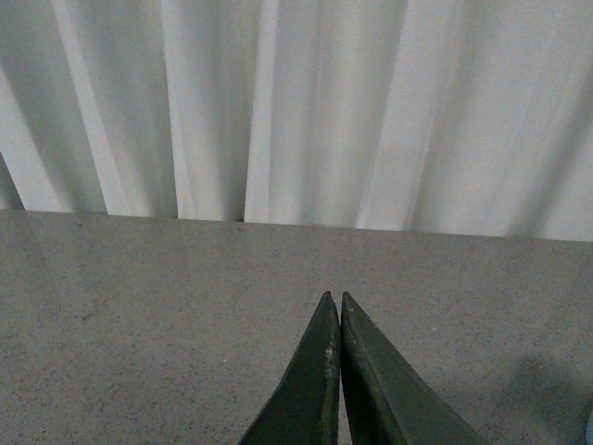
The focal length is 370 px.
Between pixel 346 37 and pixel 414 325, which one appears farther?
pixel 346 37

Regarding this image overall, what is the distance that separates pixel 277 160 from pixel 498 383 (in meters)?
0.425

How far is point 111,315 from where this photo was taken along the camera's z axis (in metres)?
0.468

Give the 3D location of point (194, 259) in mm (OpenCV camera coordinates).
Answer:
(-160, 49, 579)

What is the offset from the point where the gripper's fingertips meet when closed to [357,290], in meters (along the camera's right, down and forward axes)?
(0.078, 0.068, 0.424)

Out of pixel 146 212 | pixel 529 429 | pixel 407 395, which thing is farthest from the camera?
pixel 146 212

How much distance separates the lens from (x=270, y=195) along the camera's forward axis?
25.12 inches

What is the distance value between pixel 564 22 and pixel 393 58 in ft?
0.704

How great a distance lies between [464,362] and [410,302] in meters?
0.105

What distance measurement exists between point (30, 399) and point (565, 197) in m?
0.787

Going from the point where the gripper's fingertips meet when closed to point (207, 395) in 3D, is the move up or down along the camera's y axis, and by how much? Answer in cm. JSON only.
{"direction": "down", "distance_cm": 15.0}

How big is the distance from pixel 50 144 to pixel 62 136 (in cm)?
2.3

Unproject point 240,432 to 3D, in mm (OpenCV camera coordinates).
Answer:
(-52, 191, 344)

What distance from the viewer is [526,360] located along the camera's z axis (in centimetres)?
42.6

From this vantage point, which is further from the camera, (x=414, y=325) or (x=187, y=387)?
(x=414, y=325)

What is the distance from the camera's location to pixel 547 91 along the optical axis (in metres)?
0.521

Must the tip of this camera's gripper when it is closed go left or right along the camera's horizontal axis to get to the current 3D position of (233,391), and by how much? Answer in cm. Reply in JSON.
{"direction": "left", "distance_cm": 7.4}

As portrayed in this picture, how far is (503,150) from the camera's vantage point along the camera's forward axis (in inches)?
22.43

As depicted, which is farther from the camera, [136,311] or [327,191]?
[327,191]

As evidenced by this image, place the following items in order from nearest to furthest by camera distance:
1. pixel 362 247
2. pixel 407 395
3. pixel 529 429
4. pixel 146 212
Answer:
1. pixel 407 395
2. pixel 529 429
3. pixel 362 247
4. pixel 146 212

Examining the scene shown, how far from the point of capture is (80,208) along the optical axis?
2.338ft

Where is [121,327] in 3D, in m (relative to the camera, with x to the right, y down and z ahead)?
(-0.214, 0.122, 0.451)

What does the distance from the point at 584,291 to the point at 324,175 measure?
16.74 inches

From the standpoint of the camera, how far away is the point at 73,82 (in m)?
0.565

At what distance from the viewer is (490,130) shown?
55.4 cm

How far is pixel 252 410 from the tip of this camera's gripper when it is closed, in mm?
310

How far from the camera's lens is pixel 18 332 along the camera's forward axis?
44.1cm
